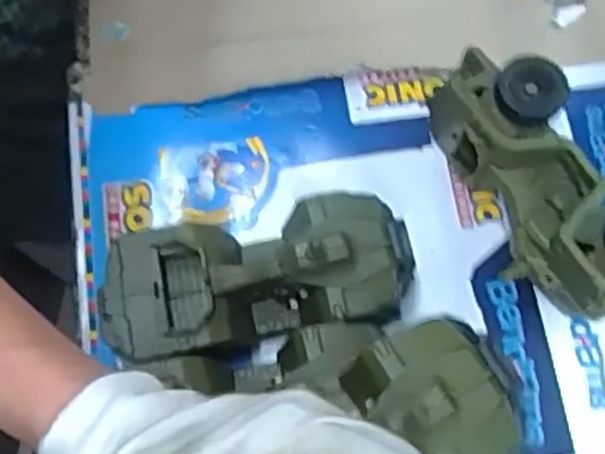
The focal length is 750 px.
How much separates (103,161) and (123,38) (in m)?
0.103

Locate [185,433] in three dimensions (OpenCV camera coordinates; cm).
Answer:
(-4.1, 7.2, 26.3)

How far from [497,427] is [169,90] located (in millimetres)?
368

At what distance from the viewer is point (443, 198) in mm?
528

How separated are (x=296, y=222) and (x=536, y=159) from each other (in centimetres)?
15.4

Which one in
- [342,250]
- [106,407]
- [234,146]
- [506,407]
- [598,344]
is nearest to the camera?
[106,407]

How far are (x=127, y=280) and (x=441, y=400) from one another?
20.3cm

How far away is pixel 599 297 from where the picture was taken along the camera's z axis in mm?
446

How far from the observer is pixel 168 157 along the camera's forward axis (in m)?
0.546

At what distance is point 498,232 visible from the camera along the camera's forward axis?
52.2 centimetres

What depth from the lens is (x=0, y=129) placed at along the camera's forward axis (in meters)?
0.673

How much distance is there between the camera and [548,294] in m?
0.502

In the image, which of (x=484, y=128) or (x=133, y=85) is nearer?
(x=484, y=128)

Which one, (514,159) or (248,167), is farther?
(248,167)

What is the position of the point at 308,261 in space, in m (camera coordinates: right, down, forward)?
(0.003, 0.020, 0.439)

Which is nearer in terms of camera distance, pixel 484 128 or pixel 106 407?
pixel 106 407

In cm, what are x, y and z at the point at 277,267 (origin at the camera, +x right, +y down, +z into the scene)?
(-1.5, 2.4, 44.7)

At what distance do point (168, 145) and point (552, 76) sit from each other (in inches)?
10.53

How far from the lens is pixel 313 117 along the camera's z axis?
55.5cm

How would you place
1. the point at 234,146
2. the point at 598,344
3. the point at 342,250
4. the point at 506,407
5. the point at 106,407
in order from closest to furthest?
1. the point at 106,407
2. the point at 506,407
3. the point at 342,250
4. the point at 598,344
5. the point at 234,146

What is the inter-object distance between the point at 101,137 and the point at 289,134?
137mm

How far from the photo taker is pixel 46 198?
31.42 inches

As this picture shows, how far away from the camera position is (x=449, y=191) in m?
0.529
